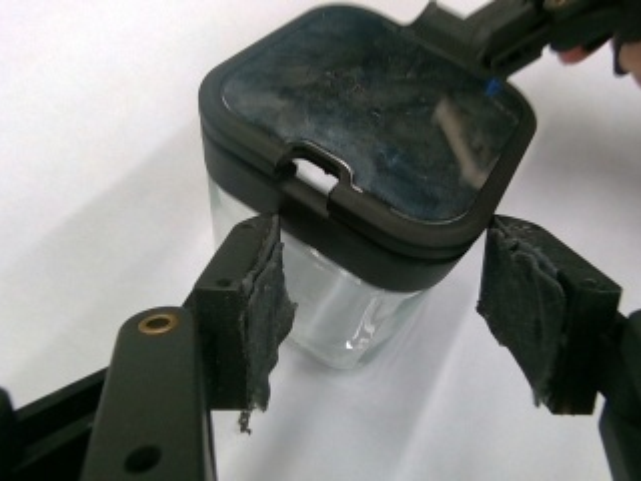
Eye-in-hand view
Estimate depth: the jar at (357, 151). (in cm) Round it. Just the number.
11
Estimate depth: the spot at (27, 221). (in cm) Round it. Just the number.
17
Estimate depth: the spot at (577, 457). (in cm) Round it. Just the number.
16
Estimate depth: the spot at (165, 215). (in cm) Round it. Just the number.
18
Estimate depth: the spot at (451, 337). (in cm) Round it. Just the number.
17
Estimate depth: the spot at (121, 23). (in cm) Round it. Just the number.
25
